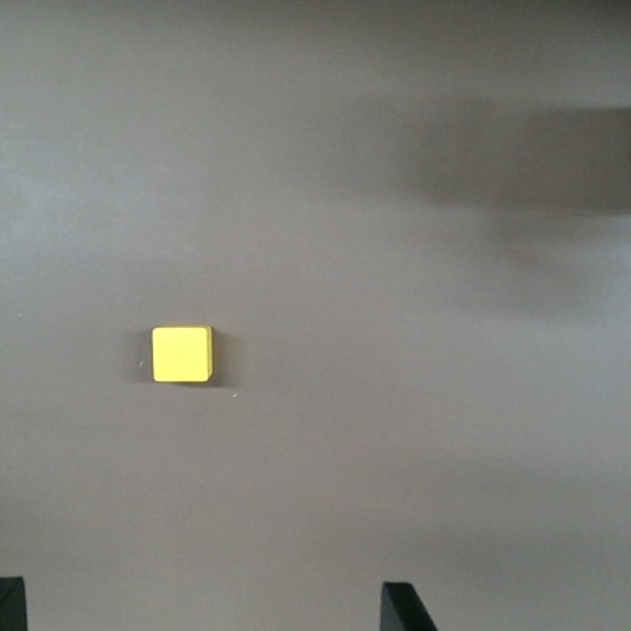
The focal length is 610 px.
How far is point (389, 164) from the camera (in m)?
0.570
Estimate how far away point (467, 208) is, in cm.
57.3
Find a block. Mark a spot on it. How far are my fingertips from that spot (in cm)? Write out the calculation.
Where the fingertips would meet: pixel (209, 597), depth ~ 16.4 cm
Block: pixel (180, 347), depth ~ 54.7 cm
Ahead = object depth - fingertip depth = 54.7 - 16.4 = 38.3 cm
Right of the fingertips ~ -5.1 cm
Down from the fingertips ~ -8.7 cm
Total distance = sqrt(ahead**2 + right**2 + down**2) = sqrt(38.3**2 + (-5.1)**2 + (-8.7)**2) = 39.6 cm
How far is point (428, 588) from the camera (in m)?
0.624
